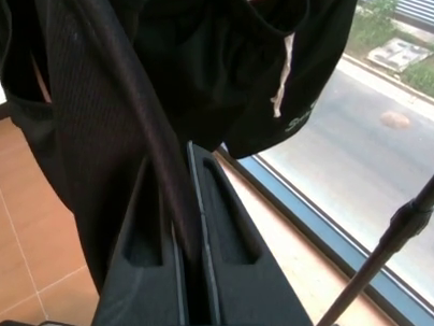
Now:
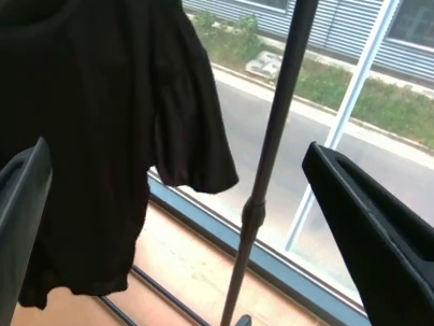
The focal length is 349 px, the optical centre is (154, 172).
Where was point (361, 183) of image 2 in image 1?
on the gripper
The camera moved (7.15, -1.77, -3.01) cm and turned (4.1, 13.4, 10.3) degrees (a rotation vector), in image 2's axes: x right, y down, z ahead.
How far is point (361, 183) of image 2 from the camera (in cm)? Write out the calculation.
In image 1: it moves with the camera, so can't triangulate
Estimated depth ≈ 11.6 cm
